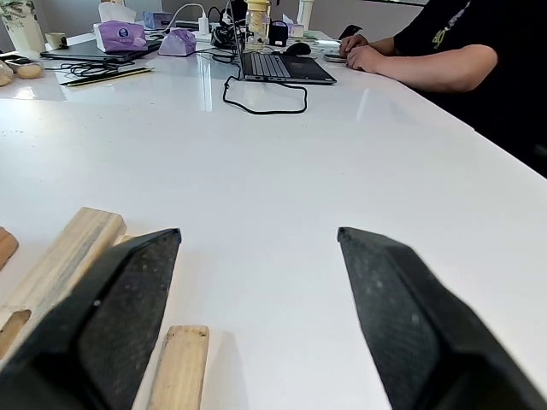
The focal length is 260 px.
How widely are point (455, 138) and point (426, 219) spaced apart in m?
0.273

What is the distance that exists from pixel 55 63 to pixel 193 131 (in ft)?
1.799

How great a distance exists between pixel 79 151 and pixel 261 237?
26.7 cm

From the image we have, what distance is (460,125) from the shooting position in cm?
49.8

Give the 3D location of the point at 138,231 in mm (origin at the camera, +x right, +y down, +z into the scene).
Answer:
(-112, 9, 225)

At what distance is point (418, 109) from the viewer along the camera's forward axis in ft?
1.841

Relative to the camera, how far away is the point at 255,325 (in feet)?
0.547

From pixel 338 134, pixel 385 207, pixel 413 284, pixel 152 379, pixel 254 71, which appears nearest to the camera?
pixel 413 284

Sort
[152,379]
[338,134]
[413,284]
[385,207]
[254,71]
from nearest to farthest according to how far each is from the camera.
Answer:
[413,284] < [152,379] < [385,207] < [338,134] < [254,71]

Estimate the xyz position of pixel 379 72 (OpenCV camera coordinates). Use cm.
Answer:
(34.3, -45.3, 79.4)

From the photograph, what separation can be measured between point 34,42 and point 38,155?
2.107ft

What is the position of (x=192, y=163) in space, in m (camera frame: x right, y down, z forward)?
(-0.093, -0.070, 0.320)

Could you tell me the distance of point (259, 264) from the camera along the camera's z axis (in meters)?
0.206

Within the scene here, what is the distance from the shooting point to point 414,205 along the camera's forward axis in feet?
0.926

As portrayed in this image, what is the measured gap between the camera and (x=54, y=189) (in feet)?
0.864

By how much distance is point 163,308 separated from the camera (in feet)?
0.292

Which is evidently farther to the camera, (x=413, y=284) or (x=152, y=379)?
(x=152, y=379)

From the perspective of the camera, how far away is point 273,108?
50.0 centimetres

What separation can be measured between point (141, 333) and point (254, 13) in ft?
3.716

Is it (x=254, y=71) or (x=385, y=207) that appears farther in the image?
(x=254, y=71)

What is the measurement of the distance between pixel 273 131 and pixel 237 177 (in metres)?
0.152

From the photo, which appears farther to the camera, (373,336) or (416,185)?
(416,185)

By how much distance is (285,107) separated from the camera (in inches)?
20.07
